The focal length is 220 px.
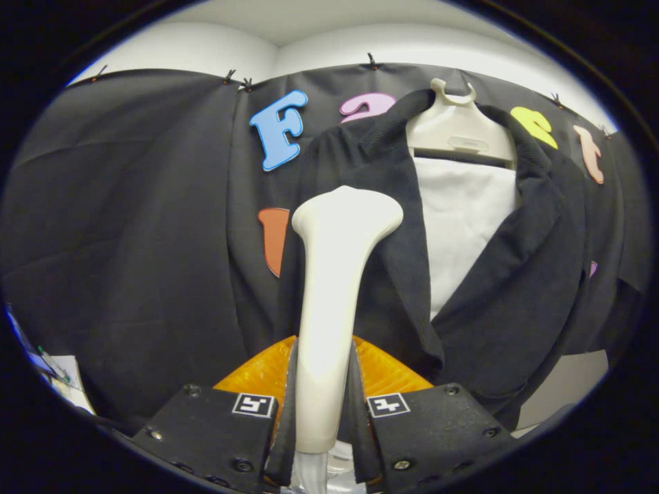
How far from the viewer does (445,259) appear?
19.9 centimetres

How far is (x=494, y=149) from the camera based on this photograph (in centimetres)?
16.7

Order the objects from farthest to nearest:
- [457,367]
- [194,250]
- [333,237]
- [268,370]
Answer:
1. [194,250]
2. [457,367]
3. [333,237]
4. [268,370]

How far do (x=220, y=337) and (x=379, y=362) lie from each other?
903 millimetres

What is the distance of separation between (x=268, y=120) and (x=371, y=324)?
34.85 inches

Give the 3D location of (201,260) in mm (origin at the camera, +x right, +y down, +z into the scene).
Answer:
(-461, 54, 702)

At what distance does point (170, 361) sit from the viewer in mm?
569

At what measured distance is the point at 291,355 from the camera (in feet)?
0.365

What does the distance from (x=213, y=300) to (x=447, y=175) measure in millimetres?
861

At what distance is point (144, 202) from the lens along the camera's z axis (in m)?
0.490

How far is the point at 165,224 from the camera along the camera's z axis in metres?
0.570

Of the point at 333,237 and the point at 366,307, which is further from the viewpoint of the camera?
the point at 366,307

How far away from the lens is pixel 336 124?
65.5 cm

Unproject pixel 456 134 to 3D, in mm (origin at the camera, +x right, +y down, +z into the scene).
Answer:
(144, -146, 186)

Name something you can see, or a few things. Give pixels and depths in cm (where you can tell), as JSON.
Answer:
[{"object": "garment steamer", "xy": [334, 288], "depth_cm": 12.7}, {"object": "pale hanger", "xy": [457, 130]}, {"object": "dark jacket", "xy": [499, 288], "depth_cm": 16.3}]

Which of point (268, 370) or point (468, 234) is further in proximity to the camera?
point (468, 234)

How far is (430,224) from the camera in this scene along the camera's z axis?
20.5cm

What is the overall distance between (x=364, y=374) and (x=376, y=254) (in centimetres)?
13.4
